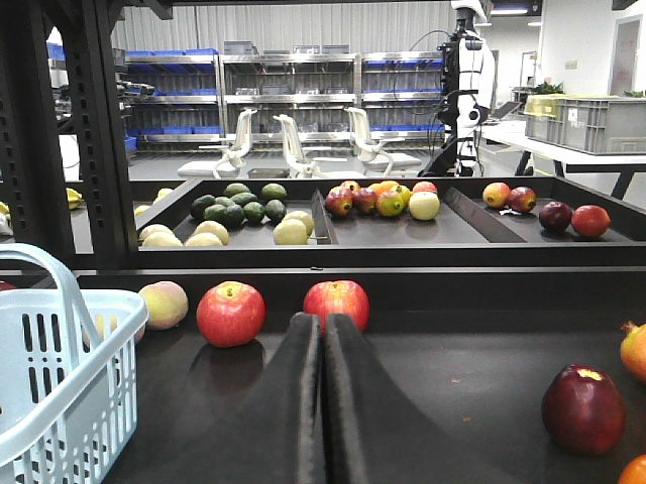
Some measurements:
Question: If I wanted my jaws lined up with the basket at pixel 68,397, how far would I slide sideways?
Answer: 18.8 centimetres to the left

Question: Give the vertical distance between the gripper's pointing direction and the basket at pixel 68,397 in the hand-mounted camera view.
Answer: 18.7 centimetres down

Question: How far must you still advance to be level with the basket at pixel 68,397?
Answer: about 21.2 centimetres

